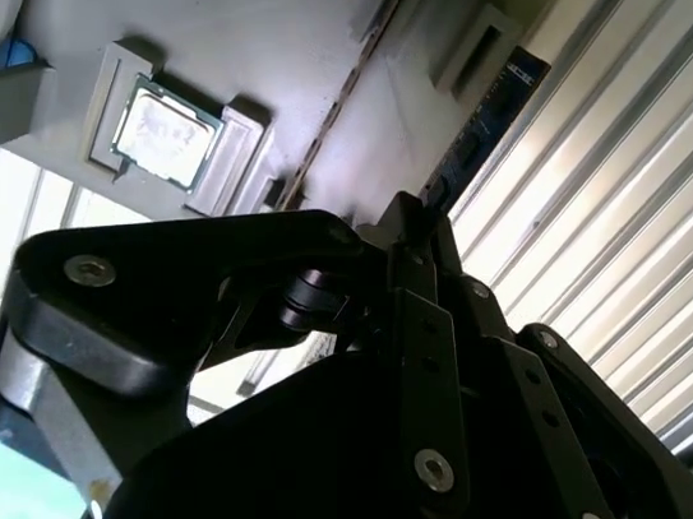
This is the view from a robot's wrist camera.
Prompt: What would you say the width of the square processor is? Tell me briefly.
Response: Looks like 35 mm.

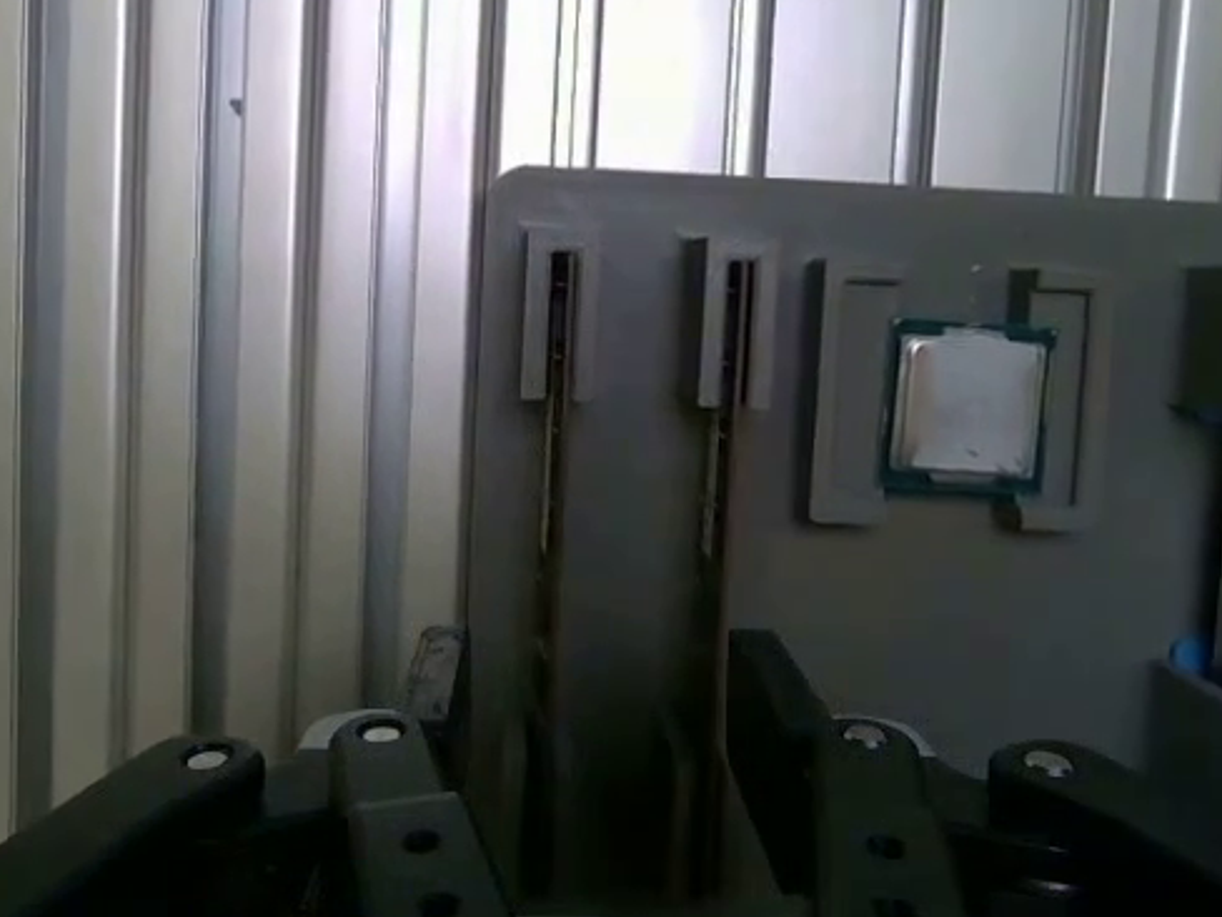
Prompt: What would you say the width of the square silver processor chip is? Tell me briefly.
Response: Looks like 32 mm.

